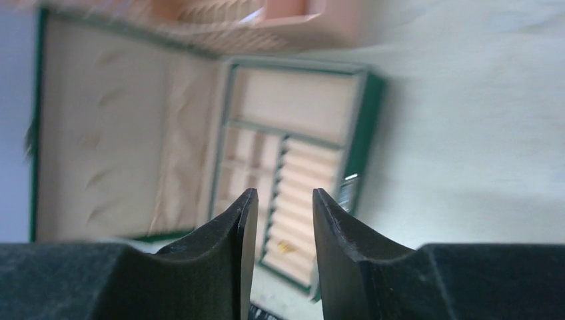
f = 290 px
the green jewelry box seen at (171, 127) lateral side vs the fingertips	Left
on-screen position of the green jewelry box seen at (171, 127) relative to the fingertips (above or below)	Above
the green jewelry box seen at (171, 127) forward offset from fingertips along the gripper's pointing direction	16 centimeters
